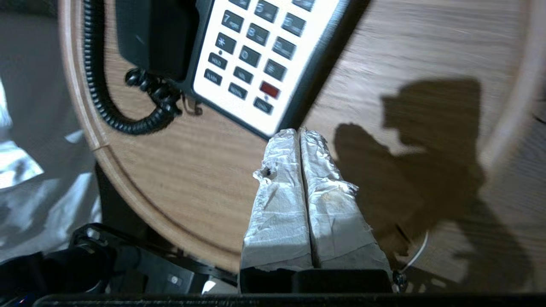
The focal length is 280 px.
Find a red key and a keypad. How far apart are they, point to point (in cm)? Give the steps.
Red key: at (268, 88), depth: about 17.4 cm
Keypad: at (257, 33), depth: about 16.3 cm
Difference in the image plane: about 3.1 cm
Depth difference = 17.4 - 16.3 = 1.1 cm
Total distance = sqrt(difference in the image plane^2 + depth difference^2) = sqrt(3.1^2 + 1.1^2) = 3.3 cm
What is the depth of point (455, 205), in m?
0.184
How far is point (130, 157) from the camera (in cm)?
28.0
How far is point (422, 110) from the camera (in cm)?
18.1
